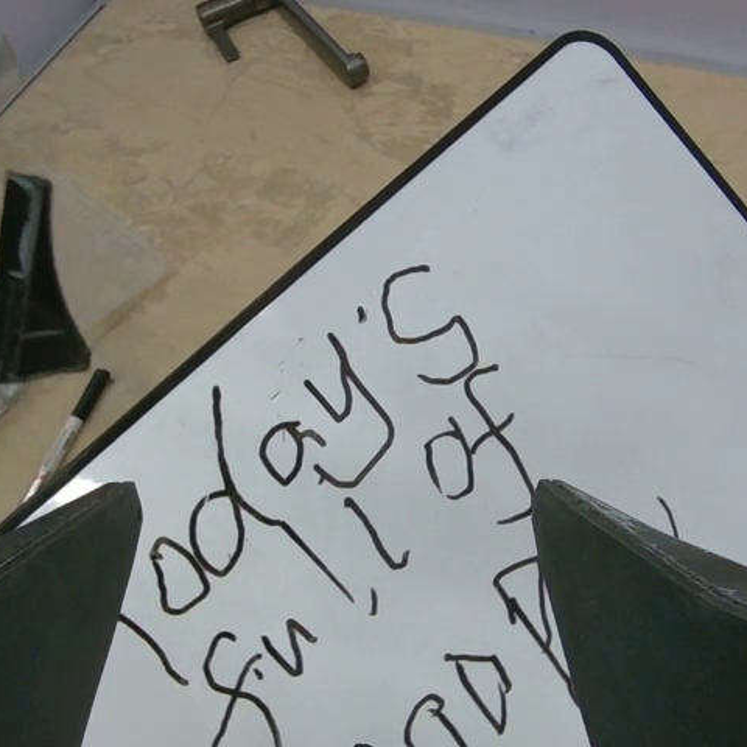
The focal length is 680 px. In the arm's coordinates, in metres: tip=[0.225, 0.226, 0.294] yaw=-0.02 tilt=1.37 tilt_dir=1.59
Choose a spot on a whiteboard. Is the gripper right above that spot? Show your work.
Whiteboard: at (665, 280)
Spot straight below the gripper: (408, 649)
Gap right in the image ≈ 0.141 m
Gap up in the image ≈ 0.167 m
Image right, in the arm's axes = (cos(yaw), sin(yaw)) = (cos(-0.02), sin(-0.02)) = (1.000, -0.020)
Image up, in the arm's axes = (-sin(yaw), cos(yaw)) = (0.020, 1.000)
Move = gap right · image right + gap up · image up = 0.141 · (1.000, -0.020) + 0.167 · (0.020, 1.000) = (0.144, 0.164) m
Goal = tip + move = (0.225, 0.226) + (0.144, 0.164) = (0.369, 0.390) m
Length of the move = √(0.144² + 0.164²) = 0.218 m
Lined up (within 0.02 m)? 0.218 ≥ 0.02, so no
